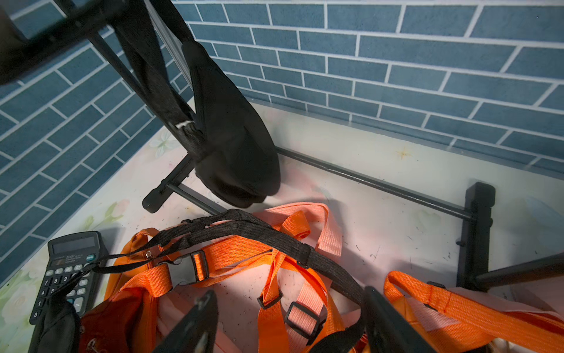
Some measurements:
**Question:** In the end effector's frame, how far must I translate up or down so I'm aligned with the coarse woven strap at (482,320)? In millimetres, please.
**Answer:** 138 millimetres down

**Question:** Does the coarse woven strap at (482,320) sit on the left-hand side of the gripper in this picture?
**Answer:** Nope

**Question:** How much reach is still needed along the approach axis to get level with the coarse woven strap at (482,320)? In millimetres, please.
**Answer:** 72 millimetres

